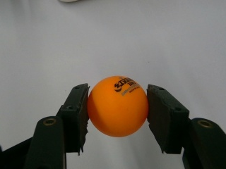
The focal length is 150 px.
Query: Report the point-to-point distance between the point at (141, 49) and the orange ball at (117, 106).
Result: 18.3 centimetres
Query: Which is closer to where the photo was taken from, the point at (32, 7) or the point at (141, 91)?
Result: The point at (141, 91)
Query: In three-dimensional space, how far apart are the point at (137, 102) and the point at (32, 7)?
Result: 27.8 centimetres
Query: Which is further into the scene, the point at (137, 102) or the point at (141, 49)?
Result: The point at (141, 49)
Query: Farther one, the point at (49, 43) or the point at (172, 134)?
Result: The point at (49, 43)
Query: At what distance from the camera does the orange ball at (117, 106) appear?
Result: 7.3 centimetres
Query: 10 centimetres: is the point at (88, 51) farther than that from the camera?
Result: Yes
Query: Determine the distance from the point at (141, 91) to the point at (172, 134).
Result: 2.5 centimetres
